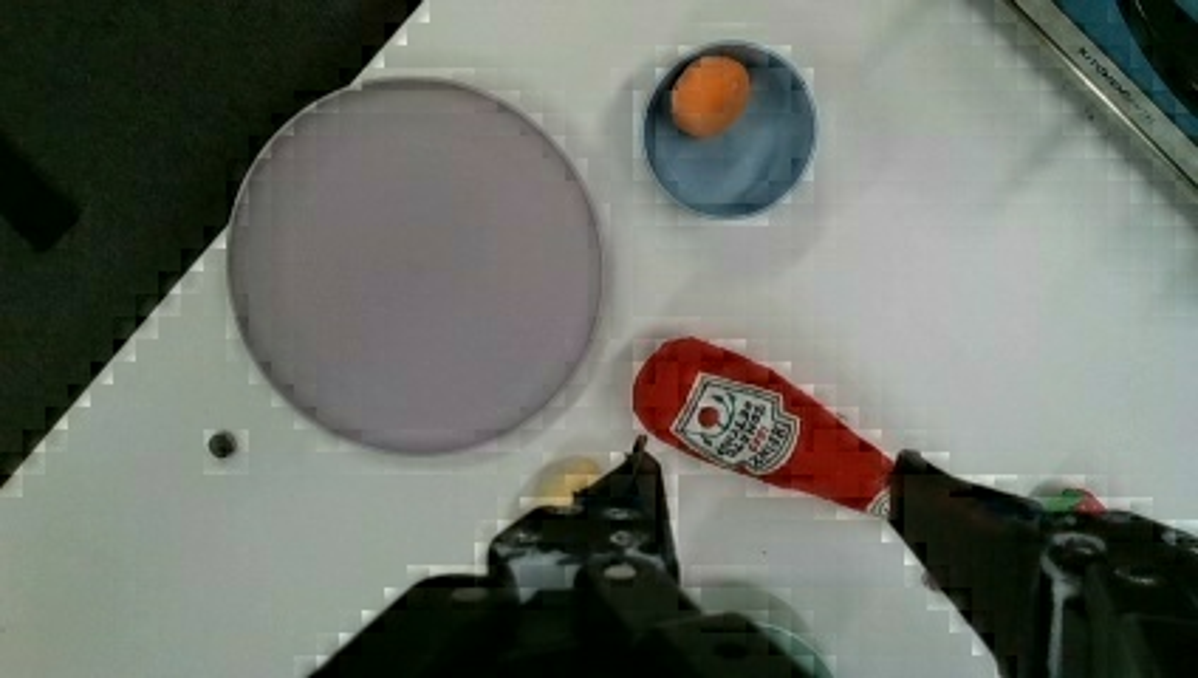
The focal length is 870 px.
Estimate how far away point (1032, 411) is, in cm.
59.8
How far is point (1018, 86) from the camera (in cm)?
59.9
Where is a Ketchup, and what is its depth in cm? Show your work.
Position in the image: (755, 430)
Opposite edges: (748, 476), (786, 379)
Size in the image = √((786 − 748)² + (476 − 379)²) = 104 px
Physical size ≈ 6.6 cm
Distance = focal length × physical size ÷ size in the image = 870 × 6.6 ÷ 104 = 55.2 cm
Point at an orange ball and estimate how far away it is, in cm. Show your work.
Position in the image: (710, 91)
Opposite edges: (710, 57), (710, 137)
Size in the image = 137 − 57 = 80 px
Physical size ≈ 5.0 cm
Distance = focal length × physical size ÷ size in the image = 870 × 5.0 ÷ 80 = 54.4 cm
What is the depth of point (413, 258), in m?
0.576
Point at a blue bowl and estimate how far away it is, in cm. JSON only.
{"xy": [736, 134], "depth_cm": 57.2}
